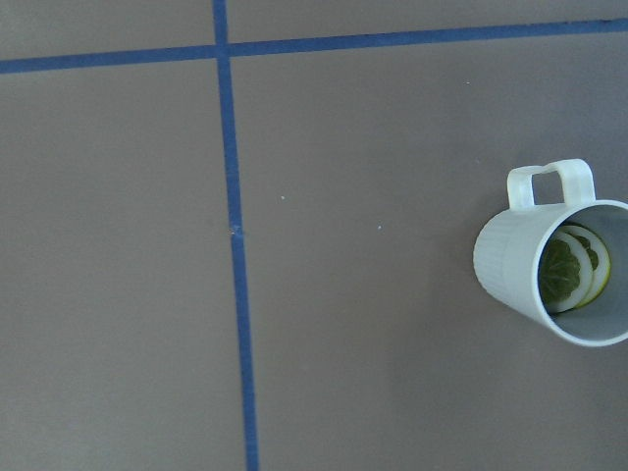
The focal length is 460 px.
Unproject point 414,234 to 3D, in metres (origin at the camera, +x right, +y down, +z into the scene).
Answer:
(0.077, -0.003, 0.353)

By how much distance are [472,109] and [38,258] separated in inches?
13.68

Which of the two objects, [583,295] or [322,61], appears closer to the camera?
[583,295]

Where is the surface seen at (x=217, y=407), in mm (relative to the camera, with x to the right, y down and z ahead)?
(-75, 131, 353)

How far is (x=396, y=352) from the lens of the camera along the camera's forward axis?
1.172 feet

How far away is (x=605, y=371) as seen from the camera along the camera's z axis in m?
0.364

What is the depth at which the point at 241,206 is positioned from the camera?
1.137ft

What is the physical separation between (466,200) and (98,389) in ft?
1.042

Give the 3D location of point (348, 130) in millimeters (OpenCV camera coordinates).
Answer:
(26, -82, 347)

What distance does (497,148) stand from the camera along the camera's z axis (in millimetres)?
352

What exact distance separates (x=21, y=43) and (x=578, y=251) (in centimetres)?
42.7

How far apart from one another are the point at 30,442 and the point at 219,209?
0.230 metres

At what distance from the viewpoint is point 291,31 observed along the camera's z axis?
34.2cm

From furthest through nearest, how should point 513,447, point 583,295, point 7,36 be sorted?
point 513,447 > point 7,36 > point 583,295

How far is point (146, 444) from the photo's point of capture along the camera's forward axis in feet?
1.155

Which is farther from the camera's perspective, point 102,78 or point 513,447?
point 513,447

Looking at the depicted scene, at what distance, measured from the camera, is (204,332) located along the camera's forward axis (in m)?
0.350

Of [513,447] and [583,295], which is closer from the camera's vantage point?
[583,295]

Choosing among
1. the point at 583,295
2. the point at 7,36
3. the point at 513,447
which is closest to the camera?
the point at 583,295

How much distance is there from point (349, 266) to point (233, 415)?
147 mm

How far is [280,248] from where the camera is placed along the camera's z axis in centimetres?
34.9

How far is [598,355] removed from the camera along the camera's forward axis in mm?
363

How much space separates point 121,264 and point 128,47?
16.1 centimetres
